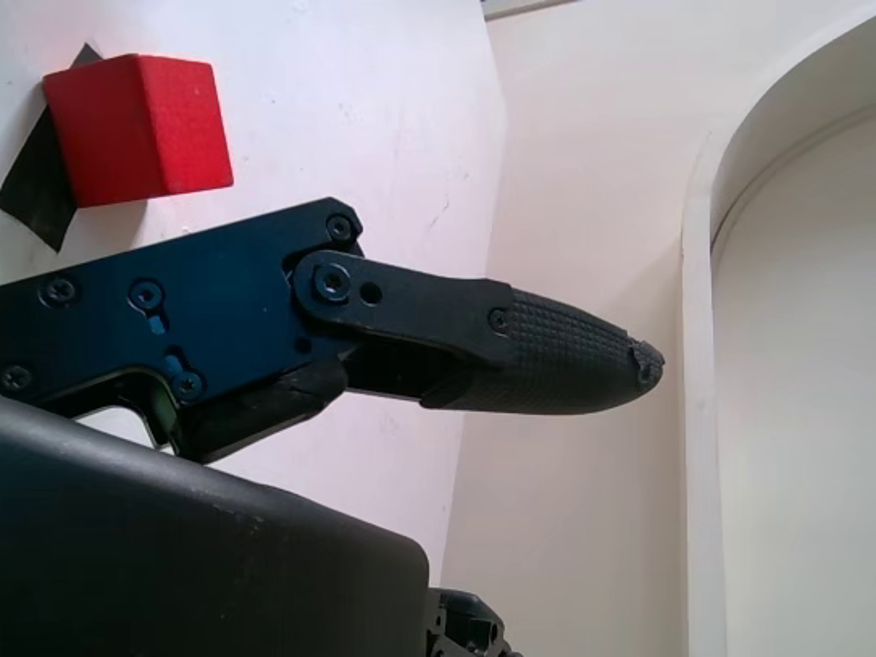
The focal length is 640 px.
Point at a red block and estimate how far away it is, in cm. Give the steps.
Position in the image: (139, 121)
Endpoints: (60, 142), (220, 112)
Apparent size = √((220 - 60)² + (142 - 112)²) = 163 px
Actual size ≈ 6.1 cm
Distance = focal length × actual size / apparent size = 640 × 6.1 / 163 = 24.0 cm
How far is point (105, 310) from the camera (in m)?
0.080
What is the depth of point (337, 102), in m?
0.417
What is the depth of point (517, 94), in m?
0.815
